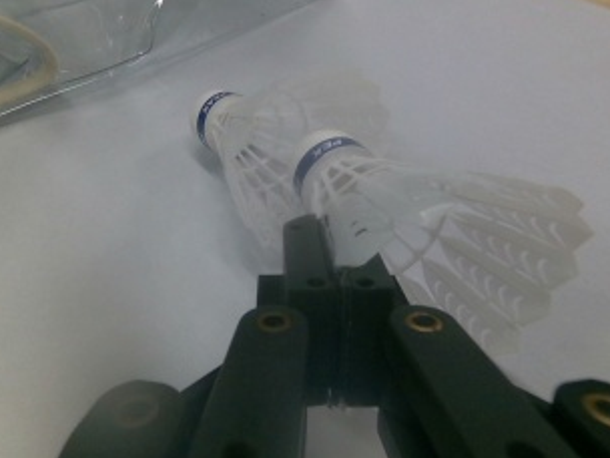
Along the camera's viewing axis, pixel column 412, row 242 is 5in out.
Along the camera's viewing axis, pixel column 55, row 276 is 6in out.
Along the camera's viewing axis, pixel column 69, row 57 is 9in out.
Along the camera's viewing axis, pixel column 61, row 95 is 9in out.
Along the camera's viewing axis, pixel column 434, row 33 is 10in out.
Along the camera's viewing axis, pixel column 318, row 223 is 4in out.
